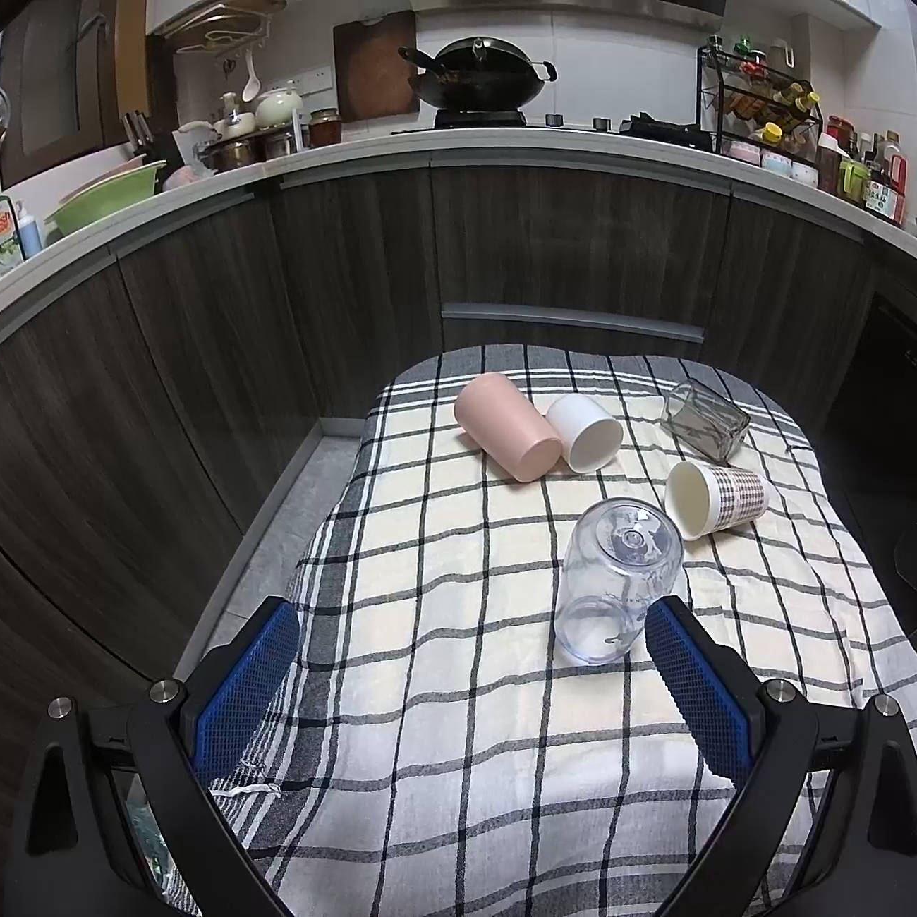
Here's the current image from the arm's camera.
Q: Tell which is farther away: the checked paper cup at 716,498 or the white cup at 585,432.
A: The white cup.
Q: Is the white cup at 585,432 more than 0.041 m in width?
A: Yes.
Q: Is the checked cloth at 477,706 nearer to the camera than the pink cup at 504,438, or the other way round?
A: The checked cloth.
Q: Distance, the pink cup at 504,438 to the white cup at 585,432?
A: 7.9 cm.
